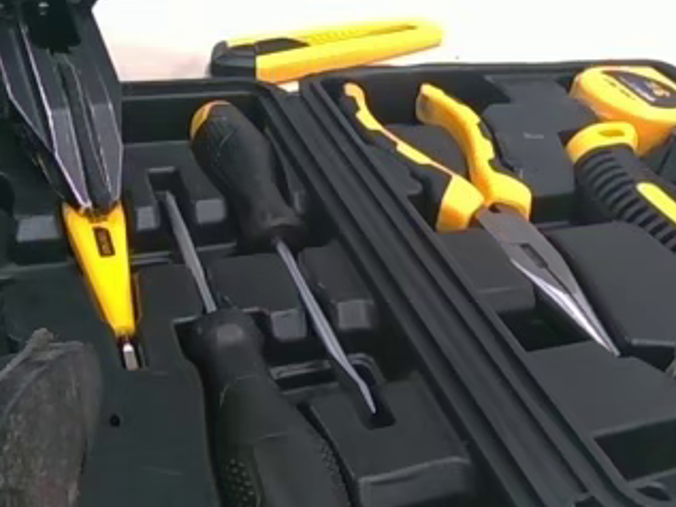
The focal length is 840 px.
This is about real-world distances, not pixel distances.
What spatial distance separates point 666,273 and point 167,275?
147mm

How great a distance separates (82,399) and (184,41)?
0.34 metres

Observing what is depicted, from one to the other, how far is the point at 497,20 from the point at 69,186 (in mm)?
325

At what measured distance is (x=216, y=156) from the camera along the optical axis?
28.3 centimetres

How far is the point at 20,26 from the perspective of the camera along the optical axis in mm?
259

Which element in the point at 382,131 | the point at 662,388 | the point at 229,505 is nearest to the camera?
the point at 229,505

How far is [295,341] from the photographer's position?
8.88 inches

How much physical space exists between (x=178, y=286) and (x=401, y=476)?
0.08 m

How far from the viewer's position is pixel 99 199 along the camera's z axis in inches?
9.76

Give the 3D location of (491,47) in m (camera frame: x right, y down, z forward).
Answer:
(0.082, -0.112, 0.458)

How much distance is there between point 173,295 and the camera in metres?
0.23

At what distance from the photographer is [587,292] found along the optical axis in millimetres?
245

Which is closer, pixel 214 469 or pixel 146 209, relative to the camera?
pixel 214 469

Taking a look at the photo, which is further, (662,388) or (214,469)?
(662,388)

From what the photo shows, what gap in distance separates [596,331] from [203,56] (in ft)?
0.82

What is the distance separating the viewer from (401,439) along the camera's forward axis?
0.632 feet

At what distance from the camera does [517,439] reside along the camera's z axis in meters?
0.19

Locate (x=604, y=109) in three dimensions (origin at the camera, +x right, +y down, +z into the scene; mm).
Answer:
(107, -58, 339)

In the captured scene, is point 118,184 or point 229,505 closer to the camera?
point 229,505

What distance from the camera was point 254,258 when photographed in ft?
0.80

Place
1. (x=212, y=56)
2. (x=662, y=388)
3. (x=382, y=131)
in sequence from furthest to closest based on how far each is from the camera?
(x=212, y=56) > (x=382, y=131) > (x=662, y=388)

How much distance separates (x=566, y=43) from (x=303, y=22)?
0.15m

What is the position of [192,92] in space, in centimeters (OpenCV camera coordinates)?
(-5.5, -6.0, 31.5)
